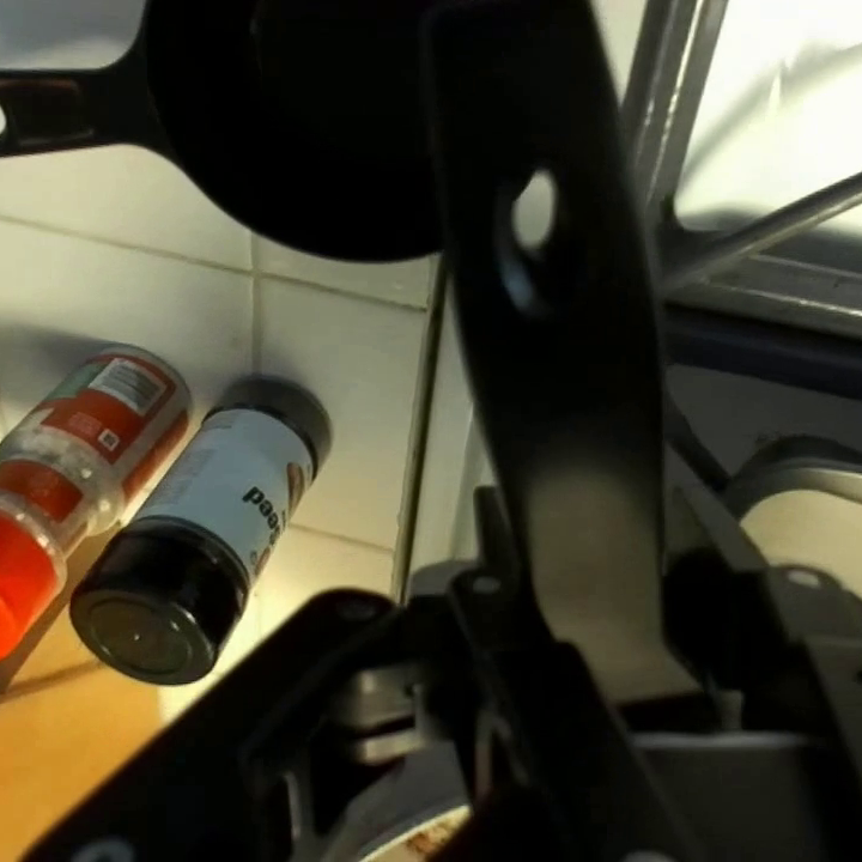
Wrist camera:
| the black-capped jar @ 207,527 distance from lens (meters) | 0.259 |
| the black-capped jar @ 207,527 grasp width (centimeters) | 4.0 |
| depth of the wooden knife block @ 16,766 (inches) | 13.1 |
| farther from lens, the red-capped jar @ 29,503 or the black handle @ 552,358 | red-capped jar |
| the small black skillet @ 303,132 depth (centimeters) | 25.2 |
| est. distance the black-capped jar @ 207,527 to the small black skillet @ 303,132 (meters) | 0.118 |
